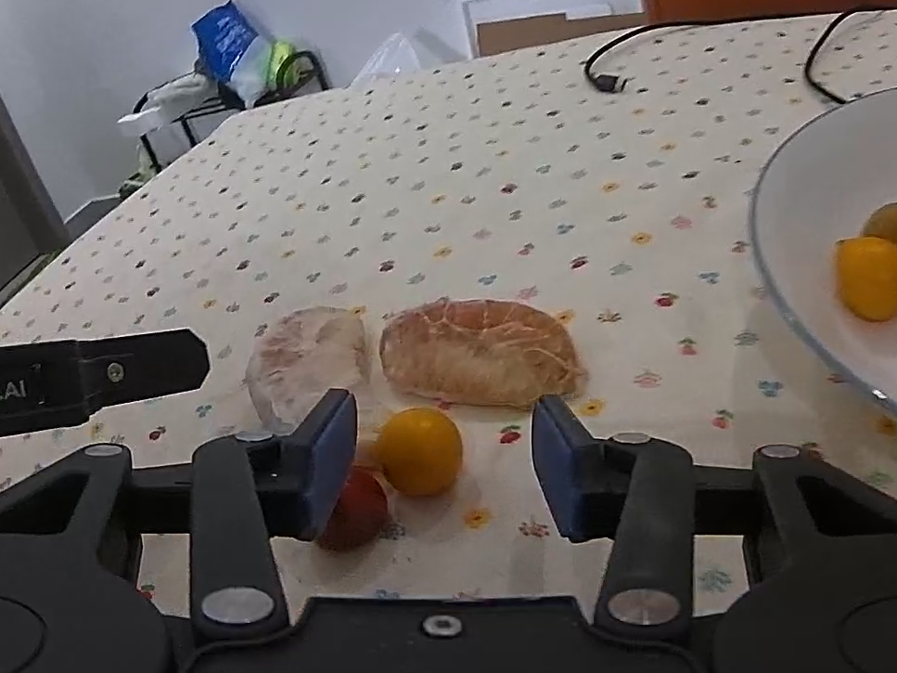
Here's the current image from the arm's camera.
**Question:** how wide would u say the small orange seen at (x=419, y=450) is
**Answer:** I'd put it at 0.026m.

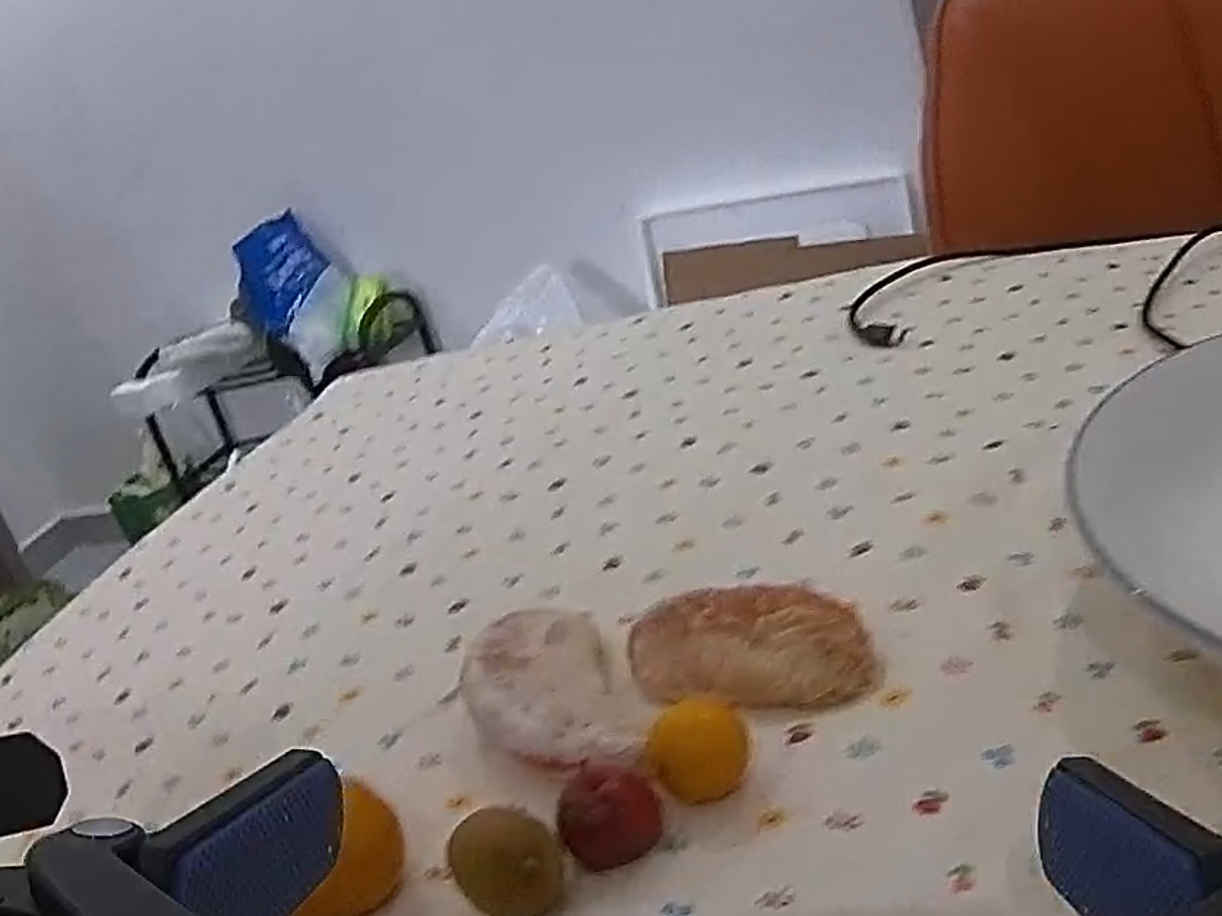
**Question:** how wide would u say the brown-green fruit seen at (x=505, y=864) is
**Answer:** I'd put it at 0.029m.

